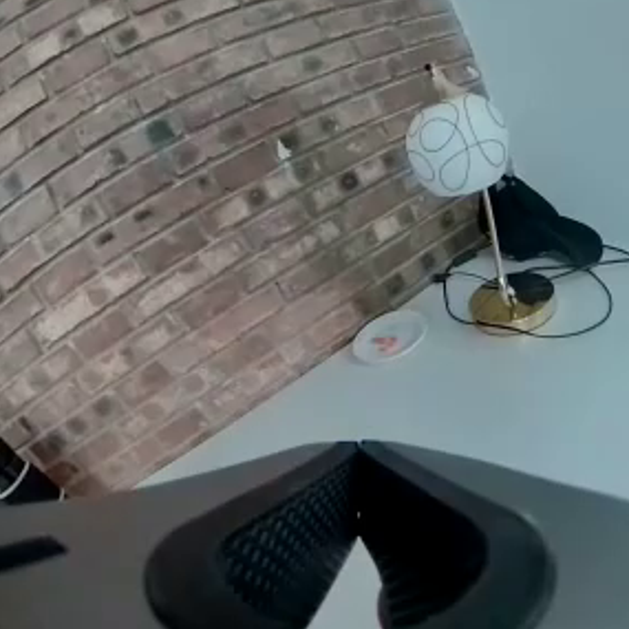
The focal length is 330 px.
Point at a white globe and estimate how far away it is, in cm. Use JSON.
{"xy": [460, 142], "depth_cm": 34.6}
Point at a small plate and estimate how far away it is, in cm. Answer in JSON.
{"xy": [396, 334], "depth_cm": 63.1}
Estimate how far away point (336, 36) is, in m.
0.563
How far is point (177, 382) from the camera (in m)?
0.557
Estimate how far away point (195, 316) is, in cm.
55.4
